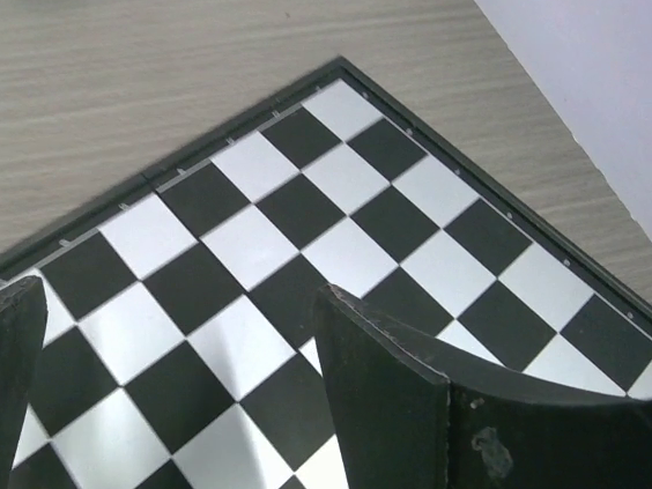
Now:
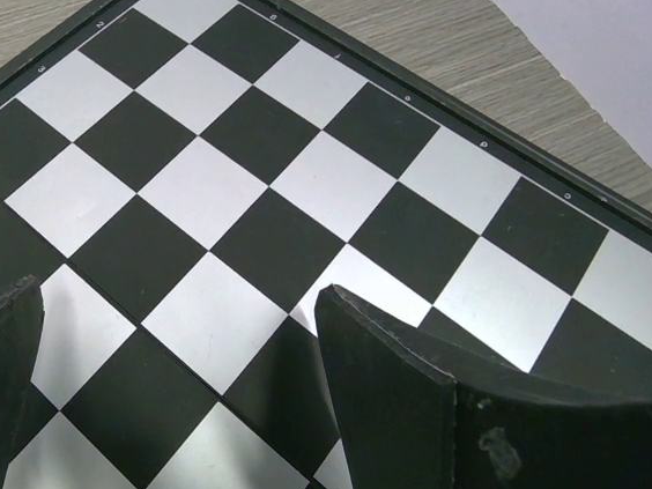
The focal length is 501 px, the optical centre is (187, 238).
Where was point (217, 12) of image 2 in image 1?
[366, 120]
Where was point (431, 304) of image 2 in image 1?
hidden
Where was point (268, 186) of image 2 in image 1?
[399, 265]
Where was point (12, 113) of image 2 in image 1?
[208, 172]
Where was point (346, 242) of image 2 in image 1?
[455, 318]
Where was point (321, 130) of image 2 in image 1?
[441, 228]
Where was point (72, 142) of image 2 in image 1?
[252, 203]
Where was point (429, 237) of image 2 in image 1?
[518, 326]
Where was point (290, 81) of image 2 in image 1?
[420, 186]
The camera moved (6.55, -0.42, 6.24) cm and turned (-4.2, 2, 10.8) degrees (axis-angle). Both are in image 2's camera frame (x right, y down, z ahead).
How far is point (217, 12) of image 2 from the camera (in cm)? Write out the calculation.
Same point in image 1: (366, 120)
Lens distortion: small
Without the rotation = (366, 120) rotated by (4.2, -2, -10.8) degrees = (321, 52)
Parallax in x = 321 - 217 = 104 px
Pixels from centre = 321 - 187 = 134 px
Depth = (focal length · move right - pixels from centre · move ahead) / parallax = (501 · 6.55 - 134 · 6.24) / 104 = (3281.55 - 836.16) / 104 = 2445.39 / 104 = 23.5 cm
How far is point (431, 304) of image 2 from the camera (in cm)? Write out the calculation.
Same point in image 1: hidden, so can't triangulate
Depth ≈ 17.3 cm
